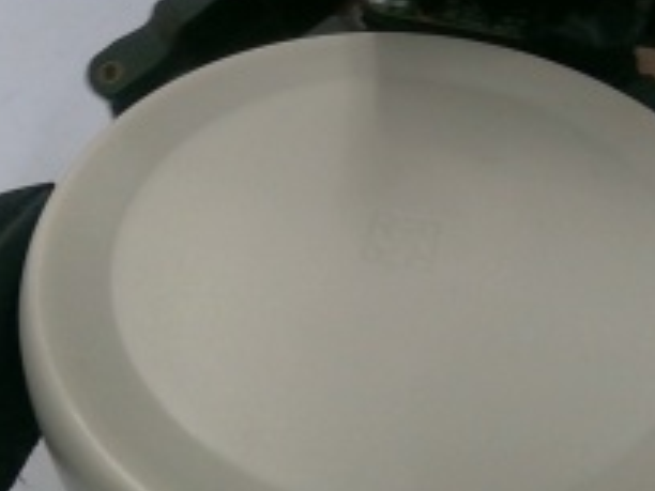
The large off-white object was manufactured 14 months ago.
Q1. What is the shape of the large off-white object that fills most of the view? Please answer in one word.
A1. Round

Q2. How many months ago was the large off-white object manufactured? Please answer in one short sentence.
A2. It was manufactured 14 months ago.

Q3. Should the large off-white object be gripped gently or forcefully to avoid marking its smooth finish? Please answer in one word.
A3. Gently

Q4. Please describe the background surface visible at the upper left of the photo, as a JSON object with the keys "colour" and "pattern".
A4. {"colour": "pale grey", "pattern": "plain"}

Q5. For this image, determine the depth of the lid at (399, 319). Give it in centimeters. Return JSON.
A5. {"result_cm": 7.2}

